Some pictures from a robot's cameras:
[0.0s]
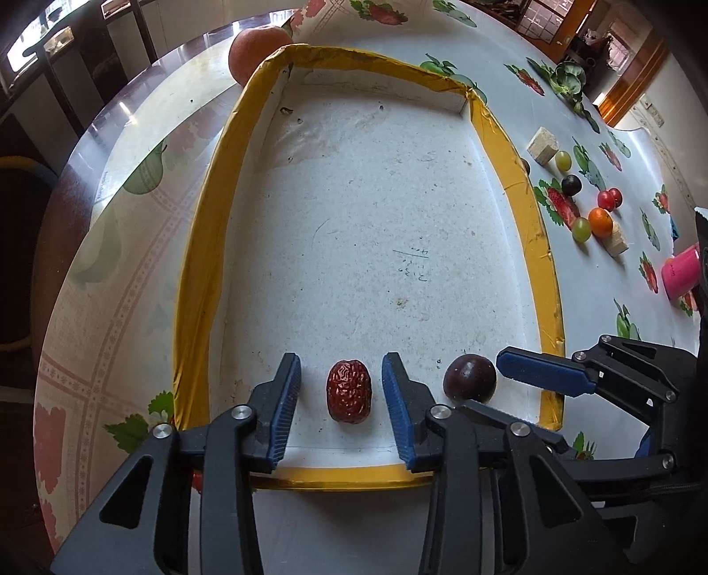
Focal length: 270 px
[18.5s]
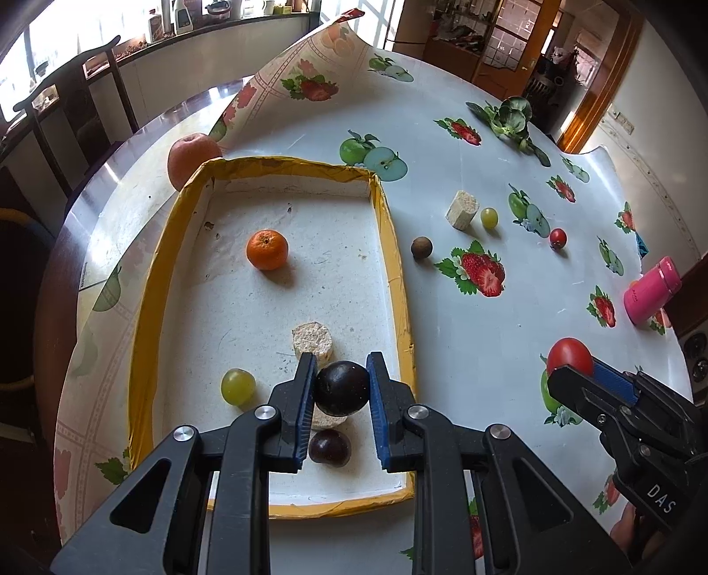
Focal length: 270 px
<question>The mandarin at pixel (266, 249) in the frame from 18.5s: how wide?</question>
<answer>Around 0.036m</answer>
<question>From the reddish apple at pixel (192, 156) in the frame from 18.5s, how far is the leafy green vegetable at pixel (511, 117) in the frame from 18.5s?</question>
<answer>Around 0.572m</answer>
